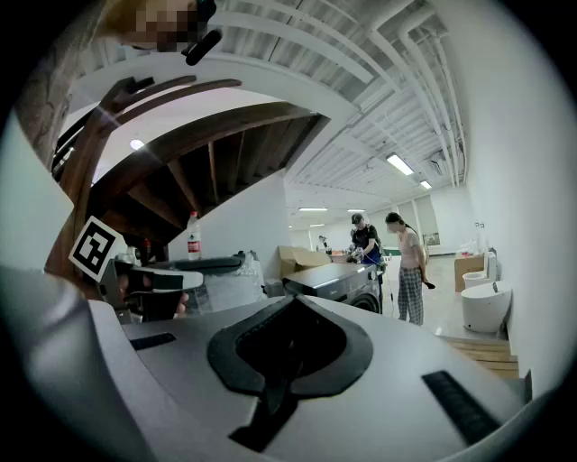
What depth would a depth sensor at the camera report for point (284,133)? About 1.22m
What depth would a depth sensor at the camera report for the machine at (342,282)? About 0.75m
What depth would a depth sensor at the camera report for point (250,282)? About 0.56m
